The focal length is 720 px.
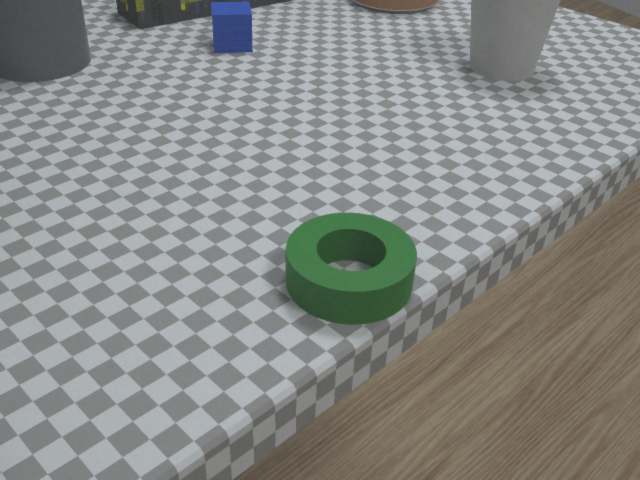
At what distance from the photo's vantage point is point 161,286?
1.085ft

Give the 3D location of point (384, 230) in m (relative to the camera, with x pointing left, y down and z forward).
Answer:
(-0.031, -0.004, 0.339)

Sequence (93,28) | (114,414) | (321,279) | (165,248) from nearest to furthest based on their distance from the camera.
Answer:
(114,414)
(321,279)
(165,248)
(93,28)

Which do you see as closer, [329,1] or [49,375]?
[49,375]

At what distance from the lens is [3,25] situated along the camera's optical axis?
1.580 feet

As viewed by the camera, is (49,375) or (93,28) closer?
(49,375)

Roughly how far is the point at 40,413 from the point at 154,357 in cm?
4.8

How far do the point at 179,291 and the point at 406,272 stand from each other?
104mm

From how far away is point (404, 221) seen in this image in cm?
38.0

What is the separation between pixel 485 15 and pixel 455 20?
132mm

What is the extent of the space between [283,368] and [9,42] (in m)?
0.34

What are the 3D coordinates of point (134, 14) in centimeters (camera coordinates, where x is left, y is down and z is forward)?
(15.3, -18.6, 59.1)

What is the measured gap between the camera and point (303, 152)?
43.6 centimetres

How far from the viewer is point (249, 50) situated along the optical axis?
22.08 inches

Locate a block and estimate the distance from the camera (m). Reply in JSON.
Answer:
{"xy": [232, 27], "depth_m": 0.548}

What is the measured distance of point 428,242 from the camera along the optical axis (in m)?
0.36

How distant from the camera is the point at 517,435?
1.31 m

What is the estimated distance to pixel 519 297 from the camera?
1.63 meters
